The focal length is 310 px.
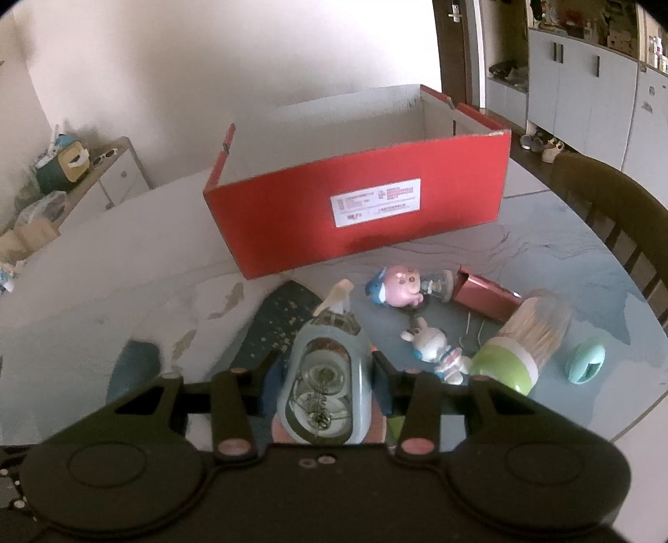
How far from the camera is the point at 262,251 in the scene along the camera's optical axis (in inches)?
11.36

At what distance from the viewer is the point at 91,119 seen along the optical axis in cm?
87.7

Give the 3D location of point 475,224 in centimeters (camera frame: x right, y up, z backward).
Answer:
(16.1, 6.5, -30.5)

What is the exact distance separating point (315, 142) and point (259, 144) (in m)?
0.079

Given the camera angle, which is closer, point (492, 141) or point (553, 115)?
point (492, 141)

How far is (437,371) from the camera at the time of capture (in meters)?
0.199

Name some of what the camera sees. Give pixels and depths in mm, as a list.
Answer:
- blue tape dispenser (324,392): 109 mm

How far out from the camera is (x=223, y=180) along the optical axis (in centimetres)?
27.9

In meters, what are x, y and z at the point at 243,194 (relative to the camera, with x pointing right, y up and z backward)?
(-0.066, 0.073, -0.238)

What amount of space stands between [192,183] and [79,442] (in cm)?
57.5

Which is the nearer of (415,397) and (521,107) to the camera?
(415,397)

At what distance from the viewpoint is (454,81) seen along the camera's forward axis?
7.645 feet

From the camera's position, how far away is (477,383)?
8.2 centimetres

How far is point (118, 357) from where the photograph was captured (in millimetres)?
277

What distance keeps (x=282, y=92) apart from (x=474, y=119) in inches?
38.54

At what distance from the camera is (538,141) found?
1.829 m

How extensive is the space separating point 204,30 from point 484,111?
267.6cm

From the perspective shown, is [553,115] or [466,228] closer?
[466,228]
